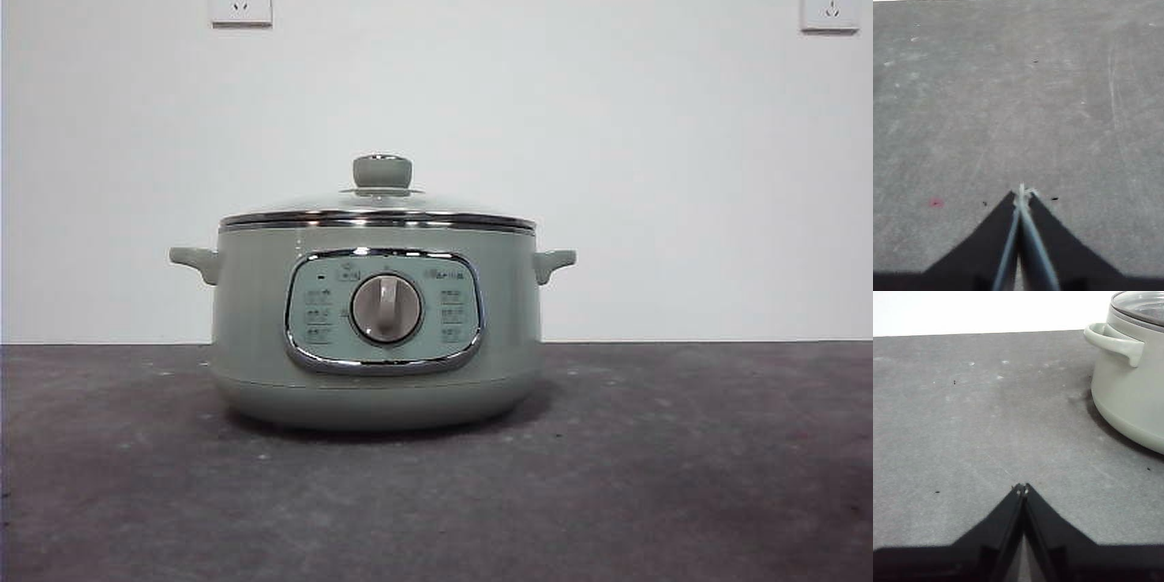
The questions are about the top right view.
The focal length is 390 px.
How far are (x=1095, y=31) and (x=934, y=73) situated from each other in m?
0.253

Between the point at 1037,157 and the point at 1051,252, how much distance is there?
249 mm

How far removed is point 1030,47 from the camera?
0.529 m

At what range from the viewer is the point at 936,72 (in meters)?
0.475

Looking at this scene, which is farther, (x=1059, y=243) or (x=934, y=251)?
(x=934, y=251)

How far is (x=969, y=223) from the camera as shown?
11.02 inches

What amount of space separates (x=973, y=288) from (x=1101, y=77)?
42.4 cm

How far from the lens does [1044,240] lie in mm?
95

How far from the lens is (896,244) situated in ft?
0.876

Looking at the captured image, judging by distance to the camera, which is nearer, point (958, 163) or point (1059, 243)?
point (1059, 243)

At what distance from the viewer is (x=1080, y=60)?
495 millimetres

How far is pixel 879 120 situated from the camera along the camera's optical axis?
0.389 metres

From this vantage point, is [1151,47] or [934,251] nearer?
[934,251]

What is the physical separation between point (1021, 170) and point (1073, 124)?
86 millimetres

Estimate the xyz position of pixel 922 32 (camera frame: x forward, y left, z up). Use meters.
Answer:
(0.583, 0.145, 0.170)

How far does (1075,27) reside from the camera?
0.592 m

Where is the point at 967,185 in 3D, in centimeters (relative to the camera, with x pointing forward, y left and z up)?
(31.1, 4.0, -3.2)

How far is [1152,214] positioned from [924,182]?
17.5 cm

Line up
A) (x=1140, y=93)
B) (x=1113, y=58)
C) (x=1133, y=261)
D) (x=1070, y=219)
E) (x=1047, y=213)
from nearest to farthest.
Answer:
(x=1047, y=213) < (x=1133, y=261) < (x=1070, y=219) < (x=1140, y=93) < (x=1113, y=58)

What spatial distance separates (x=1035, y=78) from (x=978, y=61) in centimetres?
8.8

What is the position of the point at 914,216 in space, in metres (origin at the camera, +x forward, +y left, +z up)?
(0.287, 0.075, -0.051)

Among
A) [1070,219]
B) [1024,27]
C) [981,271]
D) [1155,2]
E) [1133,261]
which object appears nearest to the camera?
[981,271]

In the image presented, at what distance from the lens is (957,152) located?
0.345 metres
